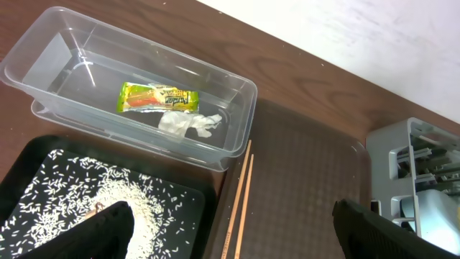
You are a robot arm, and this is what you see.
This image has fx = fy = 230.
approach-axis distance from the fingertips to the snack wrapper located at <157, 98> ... 12.7 inches
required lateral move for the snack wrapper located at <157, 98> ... Left
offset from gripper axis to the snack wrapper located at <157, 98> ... Left 5.2 inches, then down 2.4 inches
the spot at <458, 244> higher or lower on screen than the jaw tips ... Lower
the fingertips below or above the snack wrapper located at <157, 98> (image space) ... Below
